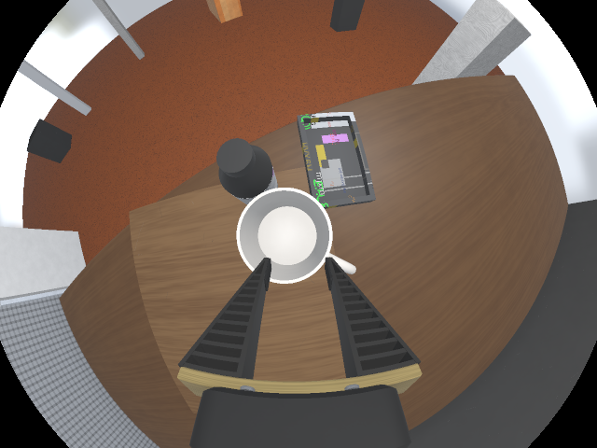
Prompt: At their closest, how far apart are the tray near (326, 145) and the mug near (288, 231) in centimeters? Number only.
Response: 0.6

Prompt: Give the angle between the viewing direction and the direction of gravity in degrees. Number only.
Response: 4

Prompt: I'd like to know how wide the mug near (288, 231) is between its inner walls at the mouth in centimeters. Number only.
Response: 7.8

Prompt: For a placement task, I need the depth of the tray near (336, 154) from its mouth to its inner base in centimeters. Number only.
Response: 1.3

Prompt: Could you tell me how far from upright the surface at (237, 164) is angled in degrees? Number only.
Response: 89

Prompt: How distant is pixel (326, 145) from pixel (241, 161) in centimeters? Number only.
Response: 15.5

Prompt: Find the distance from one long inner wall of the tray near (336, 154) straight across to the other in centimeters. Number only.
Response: 6.7

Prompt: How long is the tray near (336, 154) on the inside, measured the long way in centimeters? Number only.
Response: 11.9

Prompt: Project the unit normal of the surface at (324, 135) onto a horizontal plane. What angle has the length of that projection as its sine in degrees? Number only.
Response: 0

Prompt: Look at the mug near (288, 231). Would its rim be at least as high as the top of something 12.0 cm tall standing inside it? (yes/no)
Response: no

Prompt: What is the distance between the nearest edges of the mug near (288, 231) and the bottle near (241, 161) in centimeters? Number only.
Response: 0.5

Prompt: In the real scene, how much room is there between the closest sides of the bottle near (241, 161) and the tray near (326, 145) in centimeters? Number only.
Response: 4.0

